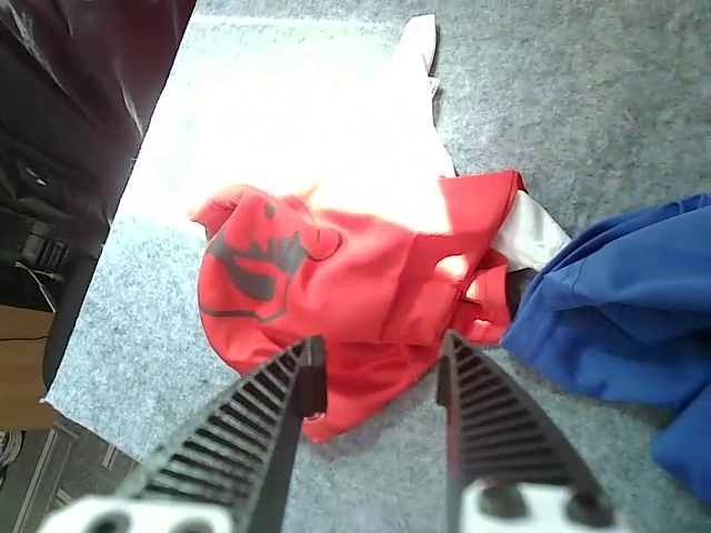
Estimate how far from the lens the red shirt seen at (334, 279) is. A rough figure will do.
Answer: 11 in
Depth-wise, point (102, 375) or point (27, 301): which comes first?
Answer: Point (102, 375)
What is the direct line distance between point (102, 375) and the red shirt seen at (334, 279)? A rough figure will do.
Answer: 10 in
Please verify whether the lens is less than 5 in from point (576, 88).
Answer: No
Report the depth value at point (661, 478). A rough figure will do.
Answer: 10 in
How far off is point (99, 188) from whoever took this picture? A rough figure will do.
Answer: 31 in
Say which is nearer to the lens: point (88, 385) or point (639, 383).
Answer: Point (639, 383)
